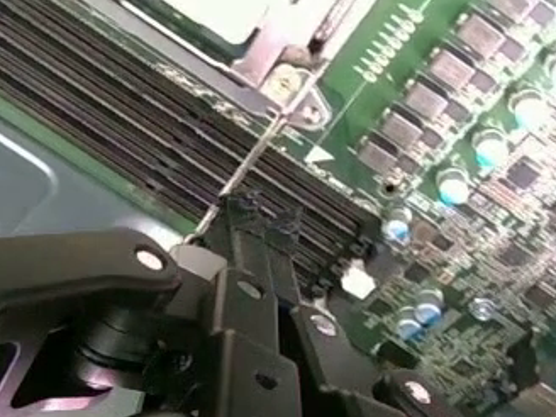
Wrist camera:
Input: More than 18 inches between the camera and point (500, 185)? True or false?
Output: false
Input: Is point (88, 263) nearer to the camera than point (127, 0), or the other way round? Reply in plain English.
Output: Of point (88, 263) and point (127, 0), the one nearer the lens is point (88, 263).
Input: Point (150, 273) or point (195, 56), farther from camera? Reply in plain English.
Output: Of the pair point (150, 273) and point (195, 56), the one farther out is point (195, 56).
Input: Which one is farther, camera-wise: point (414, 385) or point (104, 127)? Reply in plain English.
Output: Checking point (414, 385) against point (104, 127), the farther from the camera turns out to be point (104, 127).
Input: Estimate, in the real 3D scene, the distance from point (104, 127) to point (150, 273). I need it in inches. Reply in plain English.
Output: In the real scene, point (104, 127) and point (150, 273) are separated by 4.8 inches, point to point.
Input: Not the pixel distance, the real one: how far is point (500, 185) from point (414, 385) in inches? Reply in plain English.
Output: A string stretched from point (500, 185) to point (414, 385) would measure 3.9 inches.
